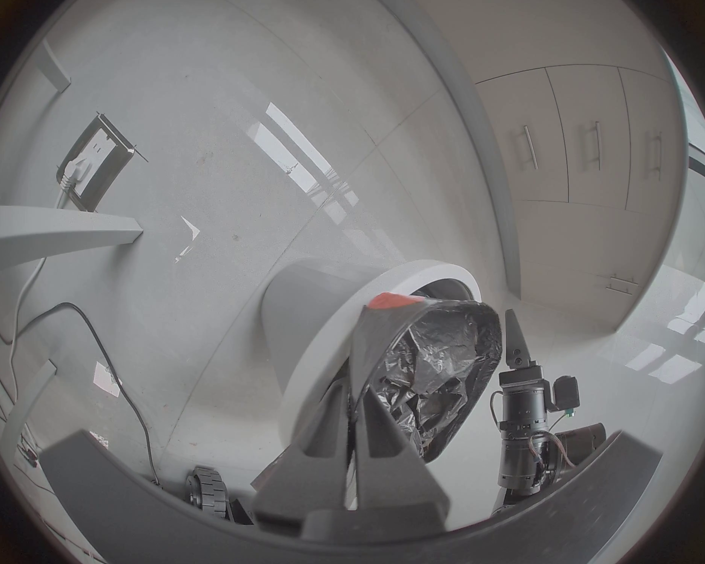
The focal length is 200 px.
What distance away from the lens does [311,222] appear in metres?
0.32

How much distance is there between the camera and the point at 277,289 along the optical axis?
0.28 meters

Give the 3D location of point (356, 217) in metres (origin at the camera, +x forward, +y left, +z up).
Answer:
(0.371, -0.008, 0.125)

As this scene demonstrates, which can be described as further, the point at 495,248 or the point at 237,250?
the point at 495,248

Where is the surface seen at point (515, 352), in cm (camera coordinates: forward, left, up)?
(17.0, -17.9, -7.7)

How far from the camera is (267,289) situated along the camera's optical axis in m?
0.30

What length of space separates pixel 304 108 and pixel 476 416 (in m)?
1.45

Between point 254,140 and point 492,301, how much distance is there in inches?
49.58

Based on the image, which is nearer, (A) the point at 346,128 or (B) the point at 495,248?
(A) the point at 346,128

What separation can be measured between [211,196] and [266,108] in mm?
168

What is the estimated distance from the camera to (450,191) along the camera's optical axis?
0.53 meters

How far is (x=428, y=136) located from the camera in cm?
43.6

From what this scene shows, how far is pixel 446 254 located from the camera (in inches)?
22.72

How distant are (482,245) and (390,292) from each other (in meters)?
0.85

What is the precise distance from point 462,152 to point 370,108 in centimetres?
40.6

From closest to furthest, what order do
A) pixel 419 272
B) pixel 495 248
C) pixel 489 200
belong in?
pixel 419 272
pixel 489 200
pixel 495 248

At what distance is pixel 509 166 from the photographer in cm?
50.3

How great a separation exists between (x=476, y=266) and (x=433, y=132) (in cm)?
54.7

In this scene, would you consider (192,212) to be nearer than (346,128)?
Yes

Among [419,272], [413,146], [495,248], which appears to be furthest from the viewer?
[495,248]

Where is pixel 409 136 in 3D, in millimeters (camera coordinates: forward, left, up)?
(399, -141, 357)

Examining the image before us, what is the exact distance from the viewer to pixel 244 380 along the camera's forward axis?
1.009 ft

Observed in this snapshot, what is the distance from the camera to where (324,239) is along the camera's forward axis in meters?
0.34
